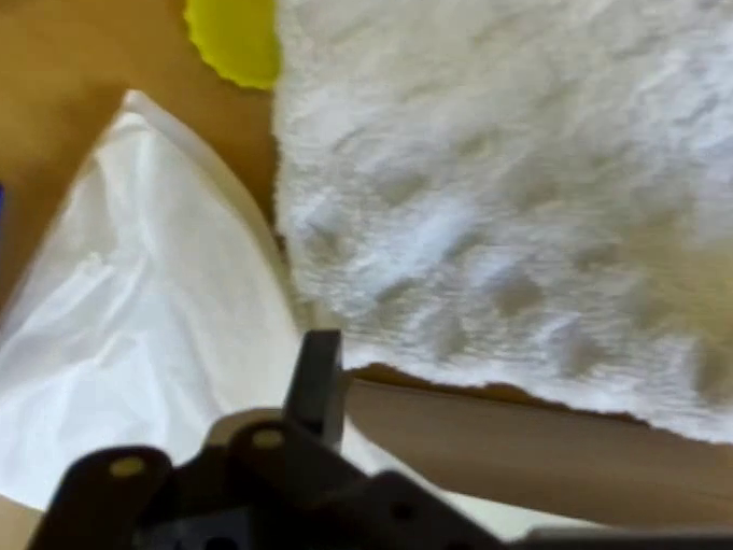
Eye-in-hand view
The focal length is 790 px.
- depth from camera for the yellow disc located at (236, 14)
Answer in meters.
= 0.185
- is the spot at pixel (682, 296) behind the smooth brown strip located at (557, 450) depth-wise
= no
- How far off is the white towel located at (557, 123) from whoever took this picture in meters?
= 0.168
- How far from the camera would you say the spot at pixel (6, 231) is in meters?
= 0.245
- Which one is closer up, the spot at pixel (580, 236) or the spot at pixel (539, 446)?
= spot at pixel (580, 236)
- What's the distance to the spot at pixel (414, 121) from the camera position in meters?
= 0.172
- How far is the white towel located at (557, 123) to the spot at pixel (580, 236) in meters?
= 0.027
